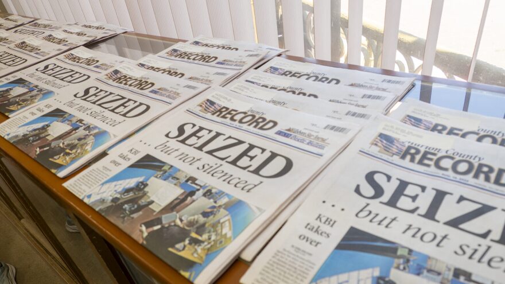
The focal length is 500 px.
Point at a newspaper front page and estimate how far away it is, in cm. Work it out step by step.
Pixel: (321, 90)
Edges: (230, 82), (394, 102)
Apparent size = sqrt((394 - 230)^2 + (102 - 82)^2) = 165 px
Physical size: about 29.0 cm
Distance = focal length * physical size / apparent size = 500 * 29.0 / 165 = 87.9 cm
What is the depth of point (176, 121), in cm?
83.0
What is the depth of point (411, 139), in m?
0.724
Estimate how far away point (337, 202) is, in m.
0.638
